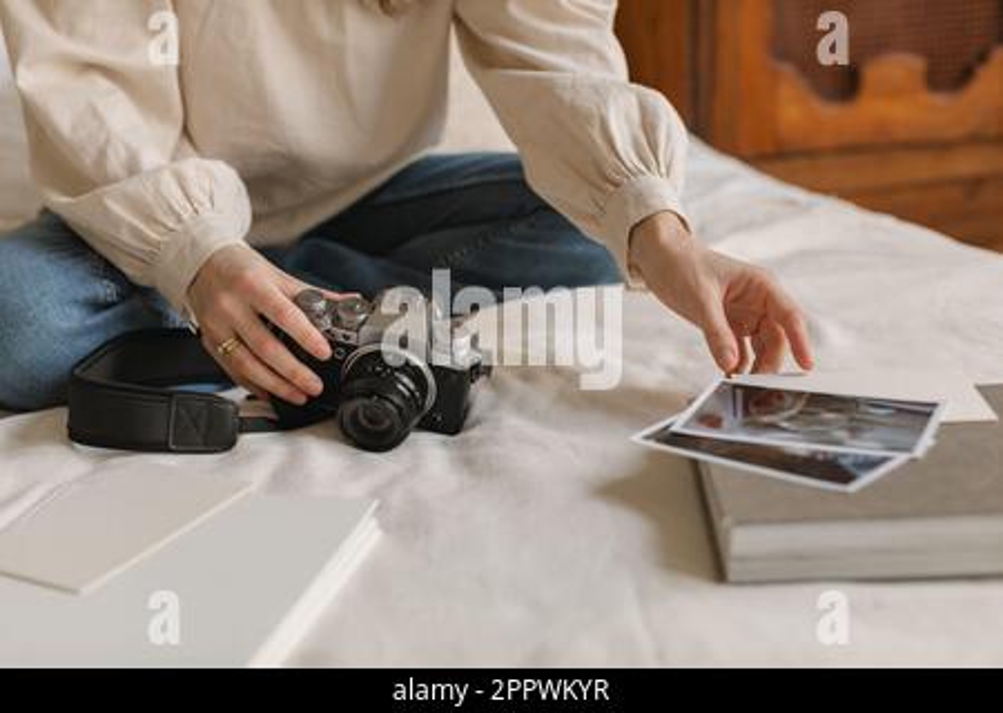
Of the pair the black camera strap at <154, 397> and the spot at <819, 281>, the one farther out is the spot at <819, 281>.
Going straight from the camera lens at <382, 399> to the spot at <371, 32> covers 40.0 centimeters.
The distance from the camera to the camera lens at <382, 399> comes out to 105.6 centimeters.
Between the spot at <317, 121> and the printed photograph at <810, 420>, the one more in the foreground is the printed photograph at <810, 420>.
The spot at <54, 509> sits 99.0 centimeters from the camera.
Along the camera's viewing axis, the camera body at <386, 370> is 106.2 centimeters out.
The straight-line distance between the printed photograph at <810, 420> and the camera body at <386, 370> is 25.7 centimeters.
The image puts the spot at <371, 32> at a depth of 134.2 centimeters.
